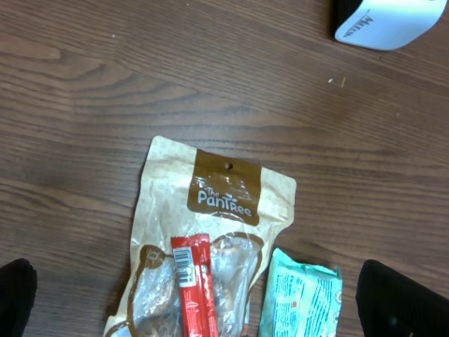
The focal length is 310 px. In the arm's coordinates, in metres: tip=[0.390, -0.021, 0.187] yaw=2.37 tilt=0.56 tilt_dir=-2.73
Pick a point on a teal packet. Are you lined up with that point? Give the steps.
Teal packet: at (302, 298)
Where the gripper would land: (145, 219)
Offset right in the image ≈ 0.029 m
Offset up in the image ≈ -0.003 m
Image right, in the arm's axes = (cos(yaw), sin(yaw)) = (cos(2.37), sin(2.37)) = (-0.717, 0.697)
Image up, in the arm's axes = (-sin(yaw), cos(yaw)) = (-0.697, -0.717)
Move = offset right × image right + offset up × image up = 0.029 × (-0.717, 0.697) + (-0.003) × (-0.697, -0.717) = (-0.019, 0.022) m
New position = tip + move = (0.390, -0.021) + (-0.019, 0.022) = (0.371, 0.001) m
Length of the move = √((-0.019)² + 0.022²) = 0.029 m
Lined up (within 0.02 m)? 0.029 ≥ 0.02, so no
